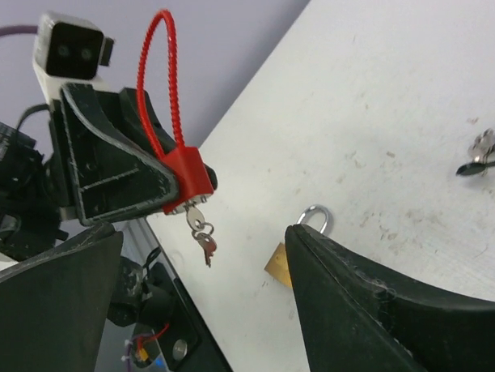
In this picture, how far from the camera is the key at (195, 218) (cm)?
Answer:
23.2 centimeters
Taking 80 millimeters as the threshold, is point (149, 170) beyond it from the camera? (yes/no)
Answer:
Yes
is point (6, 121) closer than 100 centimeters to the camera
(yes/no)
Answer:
Yes
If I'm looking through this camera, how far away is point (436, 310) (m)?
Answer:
0.058 meters
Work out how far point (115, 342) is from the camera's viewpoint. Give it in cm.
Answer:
63.3 centimeters
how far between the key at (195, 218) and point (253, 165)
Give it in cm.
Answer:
40.5 centimeters
